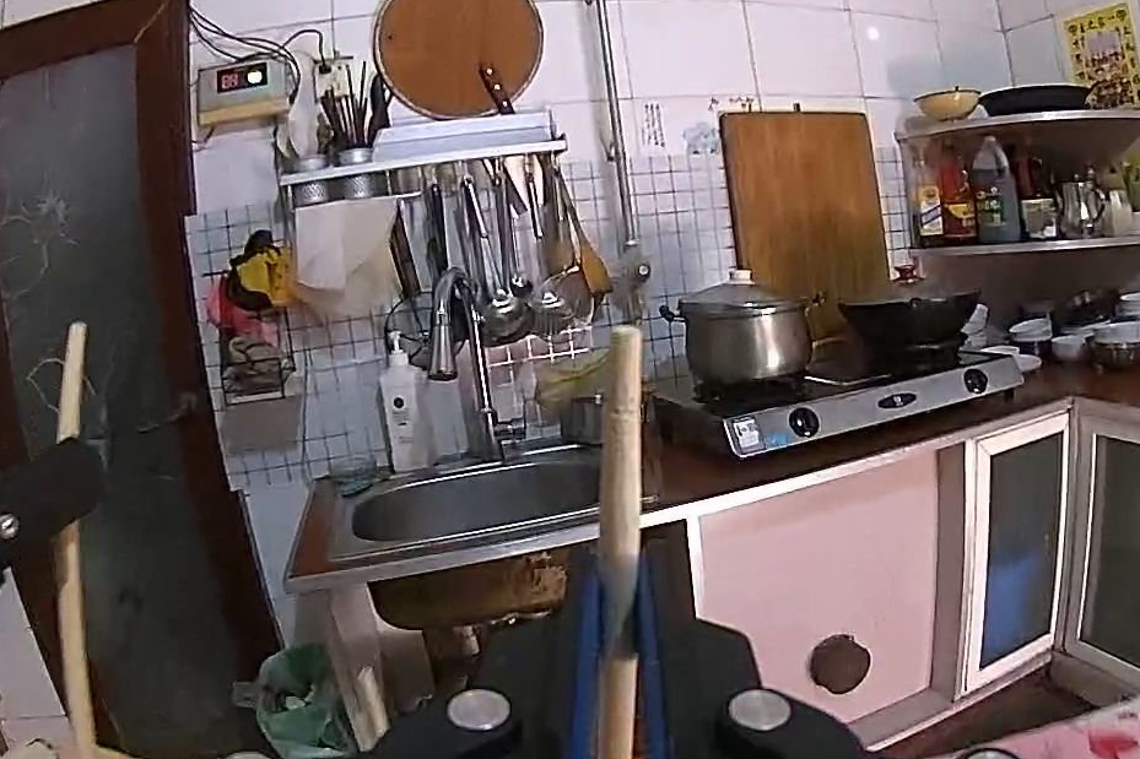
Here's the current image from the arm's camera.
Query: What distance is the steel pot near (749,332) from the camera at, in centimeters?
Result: 136.1 centimeters
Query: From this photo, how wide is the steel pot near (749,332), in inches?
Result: 9.7 inches
